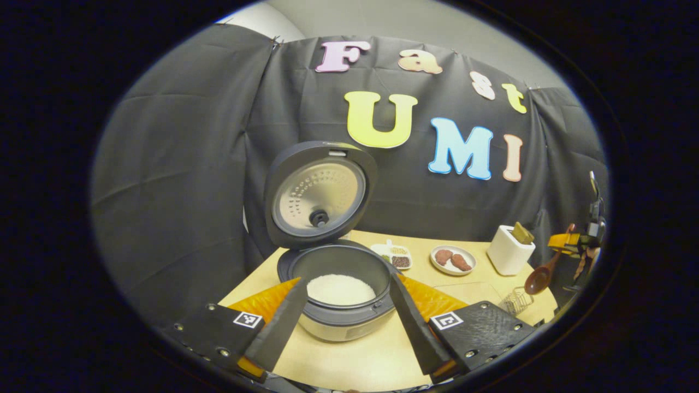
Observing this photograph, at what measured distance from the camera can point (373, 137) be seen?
742mm

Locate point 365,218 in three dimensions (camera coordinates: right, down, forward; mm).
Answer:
(73, 93, 847)

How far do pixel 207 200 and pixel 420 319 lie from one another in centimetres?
87.7

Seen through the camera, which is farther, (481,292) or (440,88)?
(440,88)

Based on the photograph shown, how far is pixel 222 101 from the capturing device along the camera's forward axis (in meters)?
0.525

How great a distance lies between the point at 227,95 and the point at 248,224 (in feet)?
2.767

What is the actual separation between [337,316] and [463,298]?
1.443ft

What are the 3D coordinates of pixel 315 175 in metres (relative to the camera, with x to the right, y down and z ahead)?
(-0.065, -0.054, 0.311)

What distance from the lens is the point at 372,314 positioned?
0.226 meters

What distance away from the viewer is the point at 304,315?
0.721ft

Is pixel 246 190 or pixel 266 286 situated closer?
pixel 266 286

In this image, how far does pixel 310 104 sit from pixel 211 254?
3.192 ft

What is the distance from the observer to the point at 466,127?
0.673 meters

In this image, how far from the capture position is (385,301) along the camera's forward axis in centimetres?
25.2

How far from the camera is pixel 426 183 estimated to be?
2.546ft

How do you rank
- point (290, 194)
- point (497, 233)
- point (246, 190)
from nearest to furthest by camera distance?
1. point (290, 194)
2. point (497, 233)
3. point (246, 190)

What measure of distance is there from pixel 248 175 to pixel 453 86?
4.126 feet

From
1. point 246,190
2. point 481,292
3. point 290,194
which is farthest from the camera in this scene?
point 246,190

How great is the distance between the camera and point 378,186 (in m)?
0.802

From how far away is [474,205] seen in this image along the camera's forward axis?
0.773 m

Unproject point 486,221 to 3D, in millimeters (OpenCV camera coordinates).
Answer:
(797, 137, 789)

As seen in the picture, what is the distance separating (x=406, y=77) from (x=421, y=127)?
0.335 meters

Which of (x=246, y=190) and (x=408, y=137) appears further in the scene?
(x=246, y=190)
